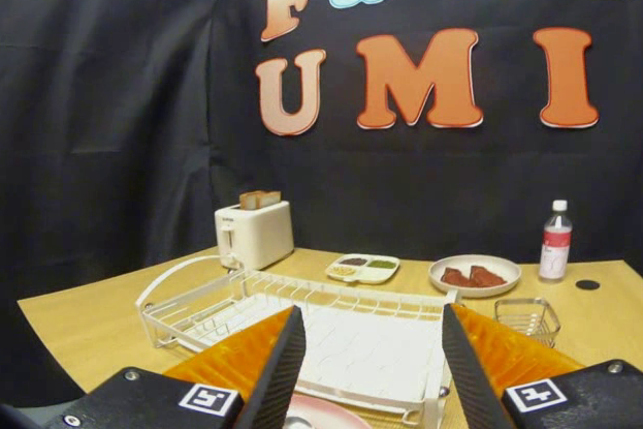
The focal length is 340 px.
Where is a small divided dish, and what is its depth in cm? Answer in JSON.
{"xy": [362, 268], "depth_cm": 70.2}
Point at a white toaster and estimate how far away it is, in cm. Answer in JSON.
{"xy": [254, 234], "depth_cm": 68.5}
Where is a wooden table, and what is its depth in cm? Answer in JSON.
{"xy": [629, 334], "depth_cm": 32.3}
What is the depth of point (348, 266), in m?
0.71
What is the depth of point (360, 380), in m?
0.32
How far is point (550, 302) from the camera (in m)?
0.48
